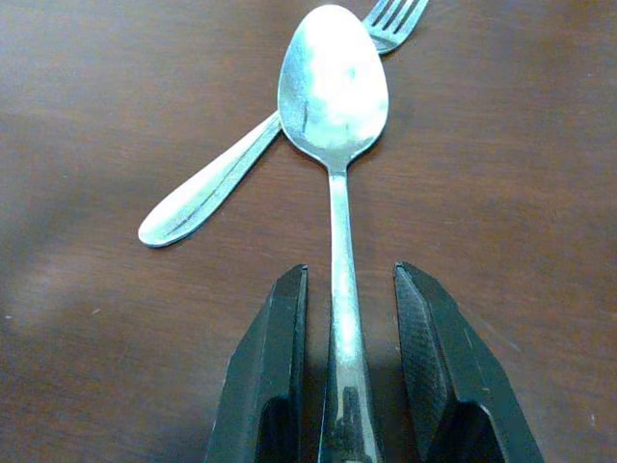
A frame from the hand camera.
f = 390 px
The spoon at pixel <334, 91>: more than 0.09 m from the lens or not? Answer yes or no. Yes
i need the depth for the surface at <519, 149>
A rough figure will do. About 13 cm from the camera.
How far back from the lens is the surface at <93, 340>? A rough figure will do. Roughly 11 cm.
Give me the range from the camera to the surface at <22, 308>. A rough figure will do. Around 11 cm.
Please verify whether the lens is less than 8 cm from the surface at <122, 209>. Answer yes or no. No
